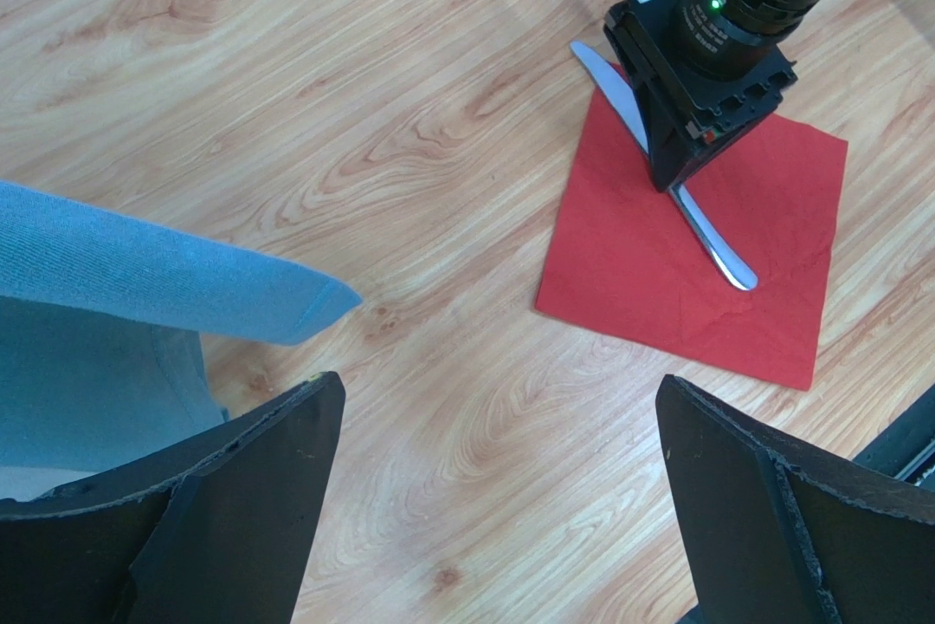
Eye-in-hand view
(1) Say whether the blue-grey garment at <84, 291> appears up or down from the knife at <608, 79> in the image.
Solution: down
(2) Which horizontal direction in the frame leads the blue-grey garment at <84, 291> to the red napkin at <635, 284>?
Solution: right
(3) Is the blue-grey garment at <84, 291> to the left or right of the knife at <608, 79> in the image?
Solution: left
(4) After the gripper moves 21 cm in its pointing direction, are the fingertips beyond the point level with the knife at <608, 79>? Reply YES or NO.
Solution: NO
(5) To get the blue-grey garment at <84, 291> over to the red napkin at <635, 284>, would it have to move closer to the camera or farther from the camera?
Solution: farther
